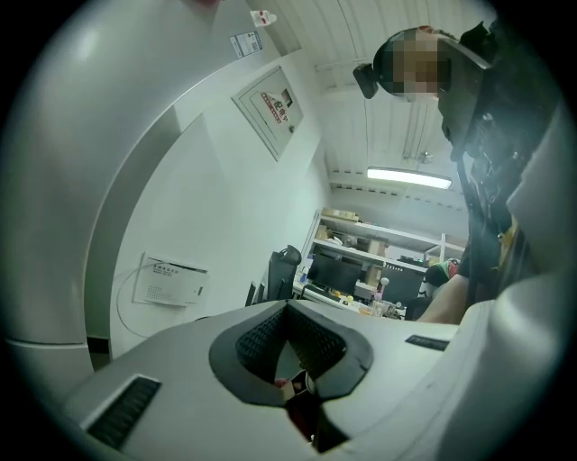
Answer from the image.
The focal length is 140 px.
<question>Need to know the nearer one: the point at (248, 112) or the point at (297, 144).</question>
<answer>point at (248, 112)</answer>
<question>How far away from the viewer does the point at (231, 176) sit (inches)?</question>
<answer>24.3</answer>
<question>I want to know how far the point at (225, 208) is from the camera. Give it in inches.</question>
<answer>25.2</answer>
<question>Give the depth of the point at (316, 225) relative to the camera. Give it in inches.</question>
<answer>86.5</answer>
